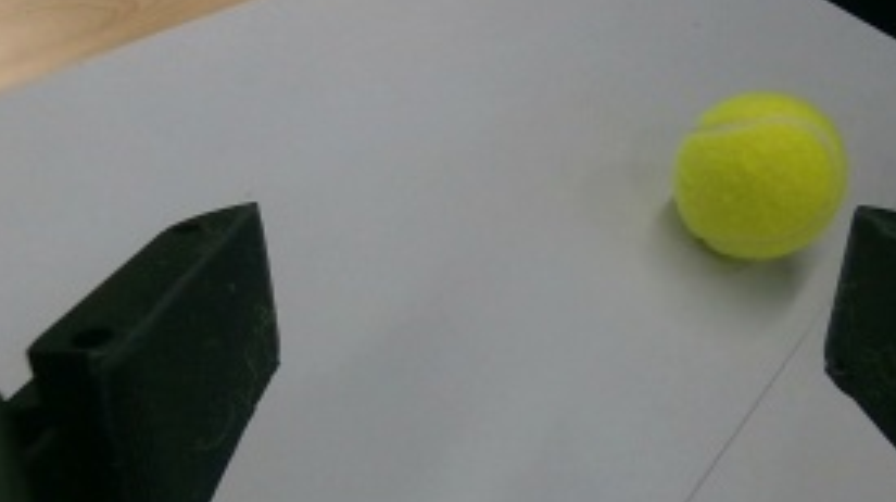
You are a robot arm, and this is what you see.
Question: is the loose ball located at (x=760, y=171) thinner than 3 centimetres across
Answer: no

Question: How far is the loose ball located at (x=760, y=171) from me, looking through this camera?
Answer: 0.26 metres

